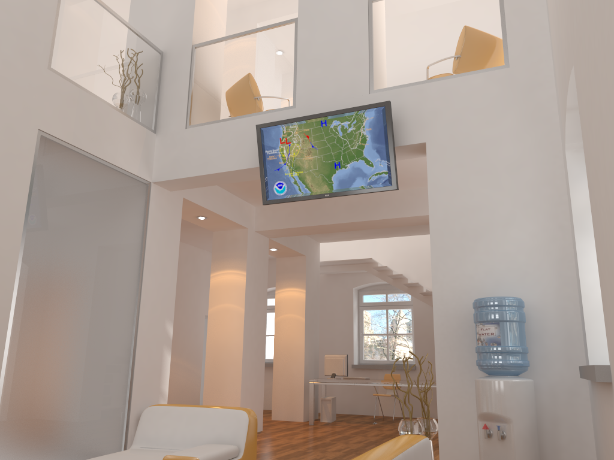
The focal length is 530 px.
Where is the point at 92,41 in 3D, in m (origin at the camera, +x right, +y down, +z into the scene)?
(-2.21, -1.95, 5.49)

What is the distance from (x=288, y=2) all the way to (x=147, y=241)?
5.08 m

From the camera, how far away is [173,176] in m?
6.03

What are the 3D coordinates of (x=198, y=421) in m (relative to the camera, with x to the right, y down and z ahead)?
(-0.80, 1.41, 3.90)

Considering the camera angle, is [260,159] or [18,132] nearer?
[18,132]

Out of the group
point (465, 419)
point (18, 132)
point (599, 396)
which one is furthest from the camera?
point (18, 132)

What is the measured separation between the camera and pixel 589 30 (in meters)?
2.23

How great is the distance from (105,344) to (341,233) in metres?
5.51

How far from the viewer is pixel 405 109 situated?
508cm

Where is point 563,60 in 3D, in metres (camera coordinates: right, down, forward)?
(1.70, -1.13, 3.53)

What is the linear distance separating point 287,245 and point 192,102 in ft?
12.4

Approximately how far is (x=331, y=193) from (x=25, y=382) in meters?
3.13

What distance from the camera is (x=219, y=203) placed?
7437 millimetres

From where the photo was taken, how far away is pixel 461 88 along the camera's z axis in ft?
16.1

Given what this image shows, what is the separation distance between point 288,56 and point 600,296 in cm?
387

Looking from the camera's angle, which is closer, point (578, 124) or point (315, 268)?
point (578, 124)

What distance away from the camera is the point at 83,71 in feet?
17.5

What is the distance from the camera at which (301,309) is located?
990 centimetres

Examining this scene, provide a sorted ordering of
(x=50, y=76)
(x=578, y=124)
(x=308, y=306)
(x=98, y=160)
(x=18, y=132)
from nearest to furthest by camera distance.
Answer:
(x=578, y=124) → (x=18, y=132) → (x=50, y=76) → (x=98, y=160) → (x=308, y=306)

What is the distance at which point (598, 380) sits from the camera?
2554 mm

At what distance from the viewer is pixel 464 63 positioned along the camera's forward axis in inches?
196

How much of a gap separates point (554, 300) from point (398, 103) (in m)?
2.28

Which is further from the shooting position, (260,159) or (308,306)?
(308,306)
